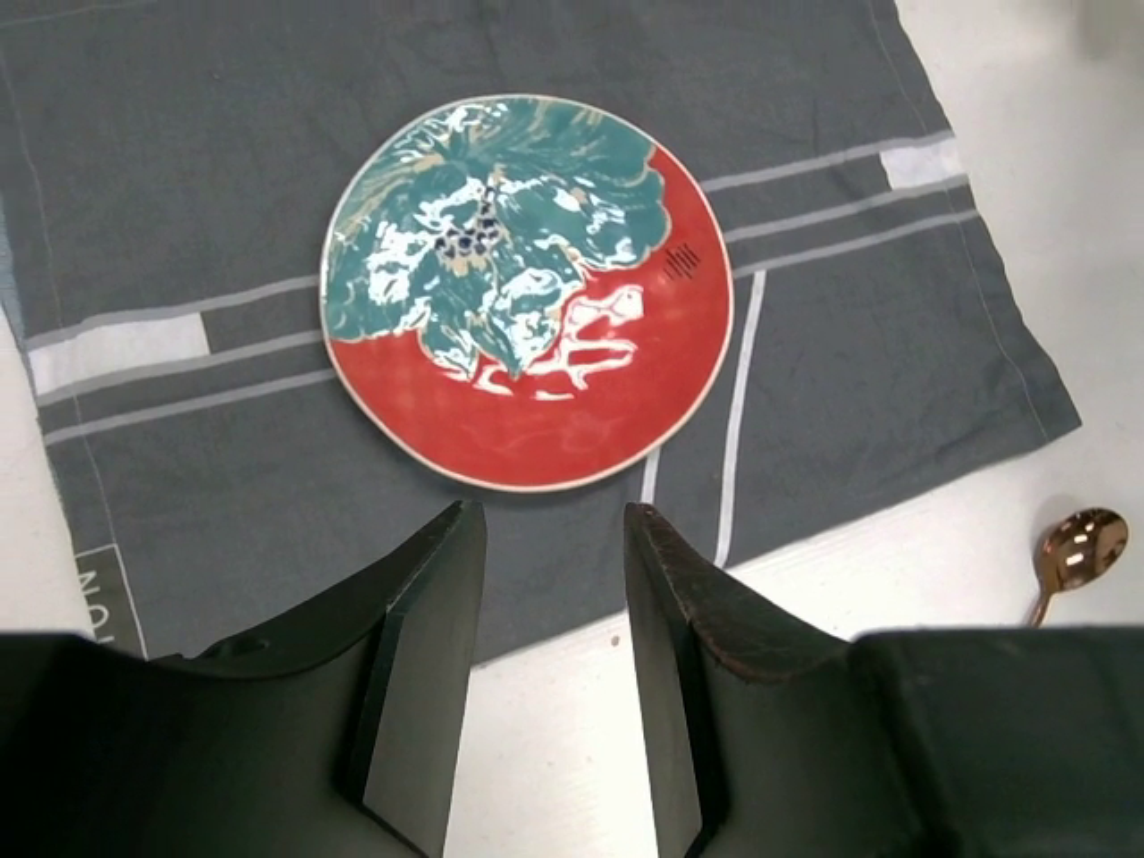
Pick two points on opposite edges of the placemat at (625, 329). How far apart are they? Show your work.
True size ≈ 56.3 cm
Edges: (15, 329), (1026, 329)
Size in pixels = 1026 - 15 = 1011 px
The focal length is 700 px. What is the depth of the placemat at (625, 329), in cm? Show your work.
Distance = focal length · true size / size in pixels = 700 · 56.3 / 1011 = 39.0 cm
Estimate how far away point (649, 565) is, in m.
0.107
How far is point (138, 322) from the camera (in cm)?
35.7
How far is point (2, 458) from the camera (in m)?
0.350
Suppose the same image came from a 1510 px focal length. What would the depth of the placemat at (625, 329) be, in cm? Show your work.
Distance = focal length · true size / size in pixels = 1510 · 56.3 / 1011 = 84.1 cm
